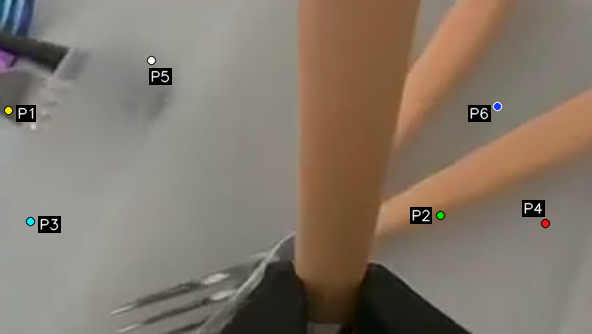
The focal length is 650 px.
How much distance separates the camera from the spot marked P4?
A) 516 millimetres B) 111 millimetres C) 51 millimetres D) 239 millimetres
D)
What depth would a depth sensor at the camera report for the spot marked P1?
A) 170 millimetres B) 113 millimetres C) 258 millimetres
C)
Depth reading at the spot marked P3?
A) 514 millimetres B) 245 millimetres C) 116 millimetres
B)
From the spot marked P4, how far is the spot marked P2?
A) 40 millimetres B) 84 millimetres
A)
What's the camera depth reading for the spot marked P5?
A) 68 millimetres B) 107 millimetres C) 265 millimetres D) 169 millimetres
C)
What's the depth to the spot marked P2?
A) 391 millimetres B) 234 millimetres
B)
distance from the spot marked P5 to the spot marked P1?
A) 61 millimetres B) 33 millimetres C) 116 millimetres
A)
